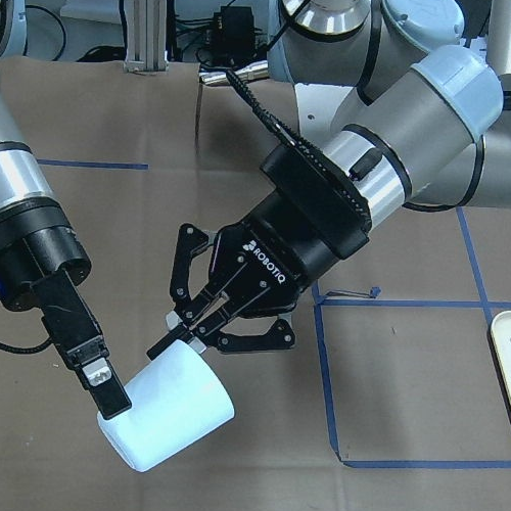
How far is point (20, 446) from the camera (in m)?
0.86
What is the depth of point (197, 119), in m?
1.14
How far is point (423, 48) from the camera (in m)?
0.93
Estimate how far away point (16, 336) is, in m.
0.94
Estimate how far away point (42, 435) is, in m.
0.87
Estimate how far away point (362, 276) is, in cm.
100.8
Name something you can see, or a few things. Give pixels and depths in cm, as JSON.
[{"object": "aluminium frame post", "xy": [145, 5], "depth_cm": 109.1}]
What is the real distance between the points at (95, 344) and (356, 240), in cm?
18.7
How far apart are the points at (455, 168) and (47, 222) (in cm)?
36.1
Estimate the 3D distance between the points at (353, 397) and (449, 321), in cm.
19.0
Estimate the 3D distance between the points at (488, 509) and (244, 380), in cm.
33.0
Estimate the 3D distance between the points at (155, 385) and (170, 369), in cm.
1.6
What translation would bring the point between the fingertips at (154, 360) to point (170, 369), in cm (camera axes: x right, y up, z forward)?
1.3, -0.7, -2.8
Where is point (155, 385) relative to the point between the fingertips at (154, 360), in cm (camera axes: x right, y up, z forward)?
0.3, -1.9, -3.3
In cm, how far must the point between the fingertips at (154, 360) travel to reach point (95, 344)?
8.9
